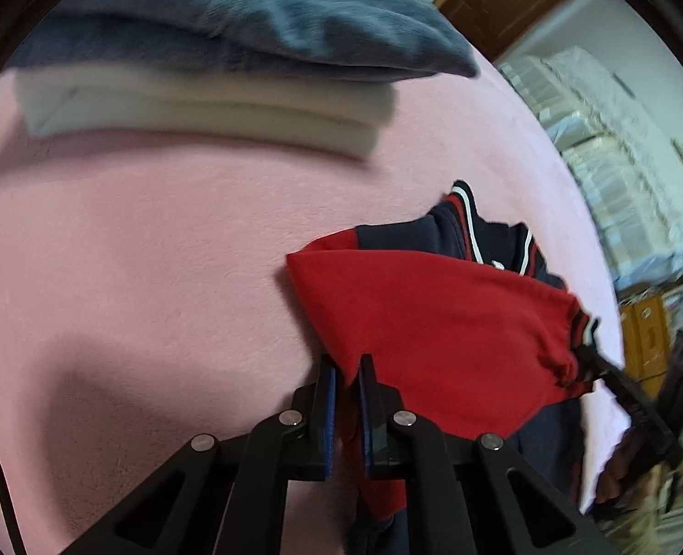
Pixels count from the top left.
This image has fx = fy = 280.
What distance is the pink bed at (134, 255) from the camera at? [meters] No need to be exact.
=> 0.09 meters from the camera.
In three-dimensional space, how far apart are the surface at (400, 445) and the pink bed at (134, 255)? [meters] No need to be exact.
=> They're about 0.11 meters apart.
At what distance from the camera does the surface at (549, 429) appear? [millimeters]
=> Its depth is about 158 millimeters.
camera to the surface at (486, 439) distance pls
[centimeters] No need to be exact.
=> Maybe 6 centimeters.
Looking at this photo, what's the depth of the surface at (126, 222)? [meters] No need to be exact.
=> It's roughly 0.09 meters from the lens.
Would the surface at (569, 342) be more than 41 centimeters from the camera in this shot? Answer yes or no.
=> No.
